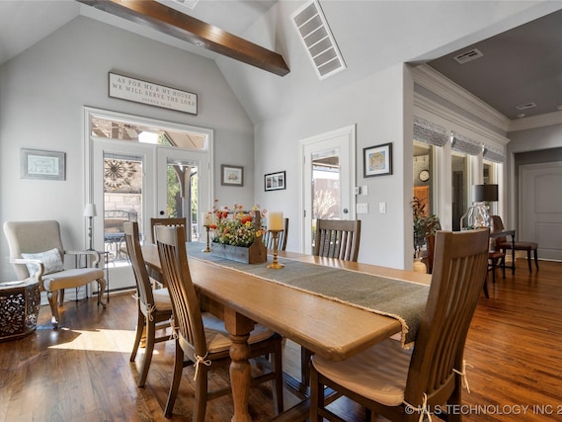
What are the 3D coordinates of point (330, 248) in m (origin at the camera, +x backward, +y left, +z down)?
(-2.32, -0.37, 0.29)

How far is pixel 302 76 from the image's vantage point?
13.0 ft

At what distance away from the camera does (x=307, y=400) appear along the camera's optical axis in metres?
1.47

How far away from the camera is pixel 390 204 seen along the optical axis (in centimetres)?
332

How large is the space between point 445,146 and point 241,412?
456 centimetres

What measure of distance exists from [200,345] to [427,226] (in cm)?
322

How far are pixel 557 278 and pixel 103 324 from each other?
241 inches

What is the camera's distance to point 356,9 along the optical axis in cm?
295

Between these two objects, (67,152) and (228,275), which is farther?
(67,152)

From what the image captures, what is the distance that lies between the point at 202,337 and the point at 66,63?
3.95 meters

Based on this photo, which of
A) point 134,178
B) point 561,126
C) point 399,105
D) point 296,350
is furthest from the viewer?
point 561,126

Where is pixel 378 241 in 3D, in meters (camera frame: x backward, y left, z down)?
(-3.44, -1.09, 0.34)

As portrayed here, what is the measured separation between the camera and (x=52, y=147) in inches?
136

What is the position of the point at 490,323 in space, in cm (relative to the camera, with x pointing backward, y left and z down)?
(-286, -192, 104)

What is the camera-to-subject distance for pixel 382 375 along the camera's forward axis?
44.0 inches

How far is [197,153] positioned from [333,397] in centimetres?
395

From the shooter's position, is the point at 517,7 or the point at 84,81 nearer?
the point at 517,7

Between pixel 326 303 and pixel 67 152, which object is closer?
pixel 326 303

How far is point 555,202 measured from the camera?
6235 mm

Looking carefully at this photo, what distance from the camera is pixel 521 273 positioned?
5.09 metres

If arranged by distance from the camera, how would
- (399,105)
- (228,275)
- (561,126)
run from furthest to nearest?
(561,126) → (399,105) → (228,275)

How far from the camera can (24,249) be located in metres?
3.02

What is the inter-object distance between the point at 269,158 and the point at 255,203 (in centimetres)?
83
